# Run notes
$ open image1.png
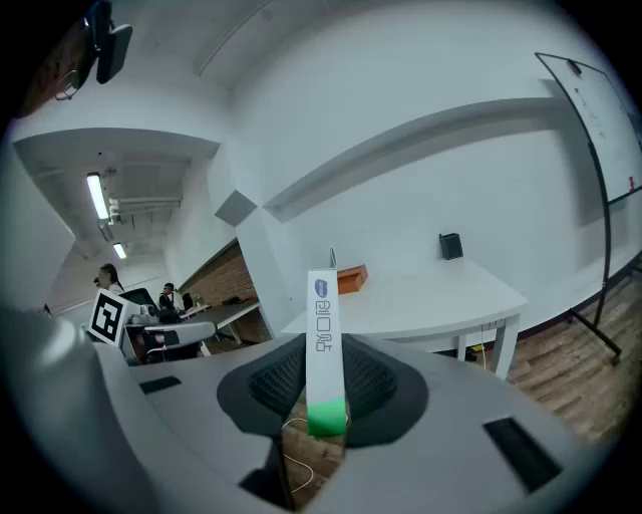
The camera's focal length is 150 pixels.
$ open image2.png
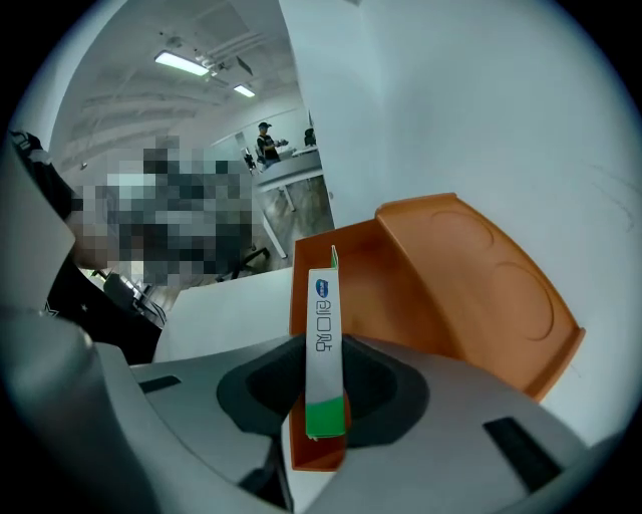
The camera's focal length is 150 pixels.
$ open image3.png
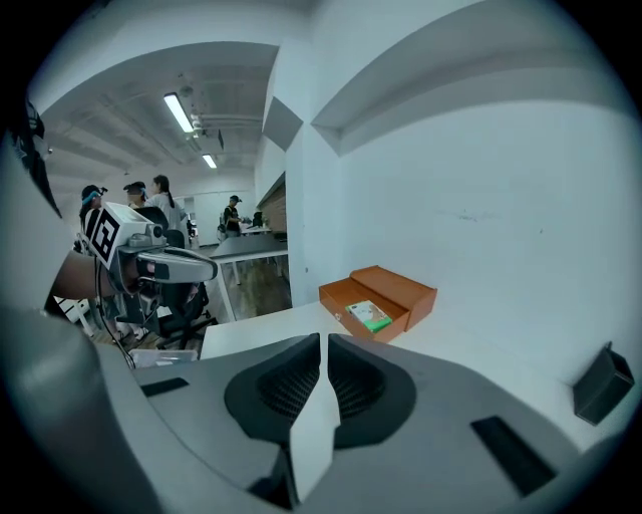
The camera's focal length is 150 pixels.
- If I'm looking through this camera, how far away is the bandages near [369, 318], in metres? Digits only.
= 0.373
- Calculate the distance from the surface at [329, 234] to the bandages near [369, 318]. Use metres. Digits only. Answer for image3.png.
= 0.566
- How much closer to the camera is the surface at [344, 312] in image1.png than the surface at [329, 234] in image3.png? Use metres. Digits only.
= 0.218
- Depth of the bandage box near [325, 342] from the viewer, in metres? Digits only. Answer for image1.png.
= 0.100
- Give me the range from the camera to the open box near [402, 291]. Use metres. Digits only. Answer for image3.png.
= 0.424
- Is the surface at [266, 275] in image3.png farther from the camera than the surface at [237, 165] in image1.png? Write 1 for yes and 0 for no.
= 1
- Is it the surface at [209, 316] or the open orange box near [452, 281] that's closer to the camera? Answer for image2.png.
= open orange box near [452, 281]
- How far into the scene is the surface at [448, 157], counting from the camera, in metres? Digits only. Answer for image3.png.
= 0.310
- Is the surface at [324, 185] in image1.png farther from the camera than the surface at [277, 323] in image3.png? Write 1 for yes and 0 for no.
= 1
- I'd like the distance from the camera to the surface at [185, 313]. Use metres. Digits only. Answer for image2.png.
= 0.253
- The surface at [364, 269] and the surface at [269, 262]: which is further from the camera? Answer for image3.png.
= surface at [269, 262]
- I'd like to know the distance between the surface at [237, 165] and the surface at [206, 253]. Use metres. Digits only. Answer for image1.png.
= 1.640
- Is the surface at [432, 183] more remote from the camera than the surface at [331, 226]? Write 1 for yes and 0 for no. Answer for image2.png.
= 0
